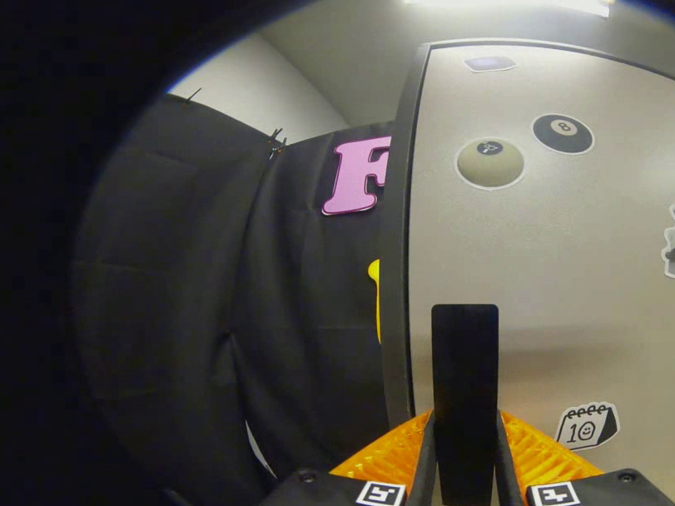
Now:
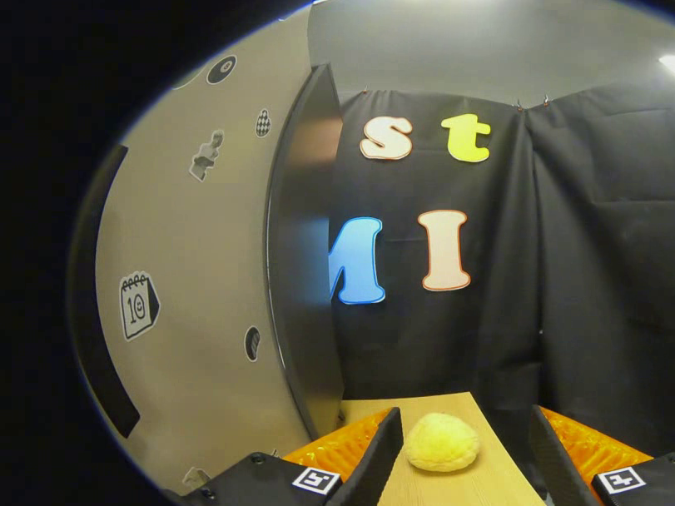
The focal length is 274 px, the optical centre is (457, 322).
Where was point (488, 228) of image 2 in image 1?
hidden
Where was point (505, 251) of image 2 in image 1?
hidden
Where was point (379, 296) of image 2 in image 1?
hidden
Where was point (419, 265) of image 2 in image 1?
hidden
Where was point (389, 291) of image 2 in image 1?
hidden
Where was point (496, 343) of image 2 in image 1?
hidden
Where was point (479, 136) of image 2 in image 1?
hidden
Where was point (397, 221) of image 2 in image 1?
hidden
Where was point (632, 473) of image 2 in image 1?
on the gripper
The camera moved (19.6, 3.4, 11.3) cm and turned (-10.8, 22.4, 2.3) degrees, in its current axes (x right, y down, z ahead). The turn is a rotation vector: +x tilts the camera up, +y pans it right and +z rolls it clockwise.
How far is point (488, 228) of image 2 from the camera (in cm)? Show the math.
Same point in image 1: hidden, so can't triangulate
Depth by eye ≈ 83.6 cm
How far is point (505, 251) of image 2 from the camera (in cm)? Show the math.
Same point in image 1: hidden, so can't triangulate
Depth by eye ≈ 84.9 cm
